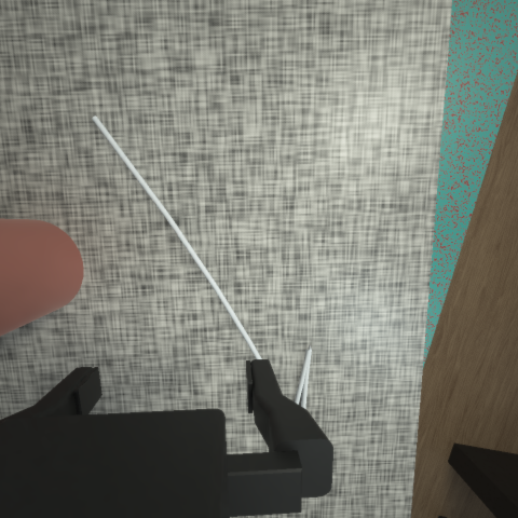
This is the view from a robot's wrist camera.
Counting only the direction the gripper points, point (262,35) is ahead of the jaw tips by 10.9 cm.
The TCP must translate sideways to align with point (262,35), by 5.0 cm right.
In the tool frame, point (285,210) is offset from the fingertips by 6.9 cm right, 7.5 cm up and 10.3 cm forward.
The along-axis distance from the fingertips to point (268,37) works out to 10.9 cm.
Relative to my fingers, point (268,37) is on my right.
